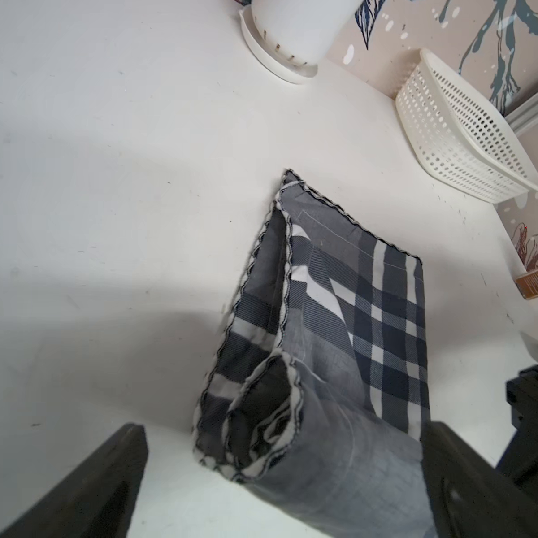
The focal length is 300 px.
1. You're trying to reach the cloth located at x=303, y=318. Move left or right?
From what I can see, right.
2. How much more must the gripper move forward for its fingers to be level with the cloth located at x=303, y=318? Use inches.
4.8 inches forward.
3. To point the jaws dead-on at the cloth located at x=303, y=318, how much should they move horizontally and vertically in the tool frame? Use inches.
Shift 0.5 inches right and 1.9 inches down.
